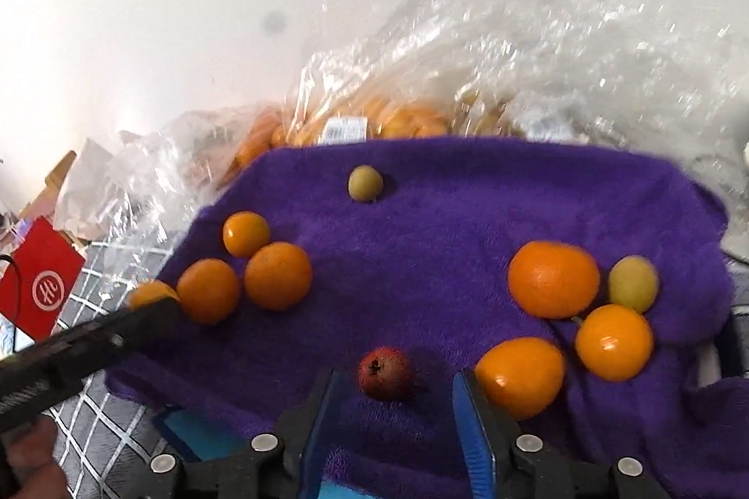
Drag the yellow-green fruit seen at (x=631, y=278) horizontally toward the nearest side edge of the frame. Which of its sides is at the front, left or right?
Right.
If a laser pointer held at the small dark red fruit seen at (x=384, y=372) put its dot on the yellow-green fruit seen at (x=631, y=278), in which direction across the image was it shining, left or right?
Right.
